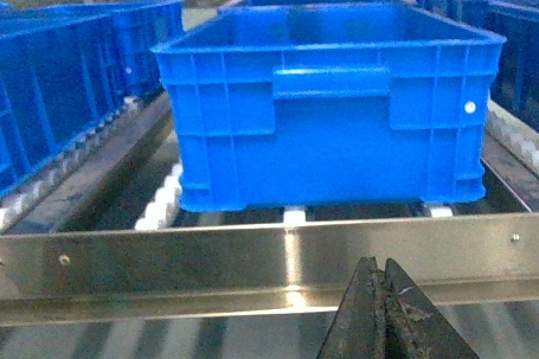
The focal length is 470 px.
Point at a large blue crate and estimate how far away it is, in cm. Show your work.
Pixel: (312, 104)
Edges: (173, 112), (487, 99)
Size in the image = √((487 - 173)² + (112 - 99)²) = 314 px
Physical size ≈ 29.0 cm
Depth = focal length · physical size / size in the image = 470 · 29.0 / 314 = 43.4 cm
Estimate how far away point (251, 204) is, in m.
0.479
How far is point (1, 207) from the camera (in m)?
0.525
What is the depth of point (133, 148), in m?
0.626
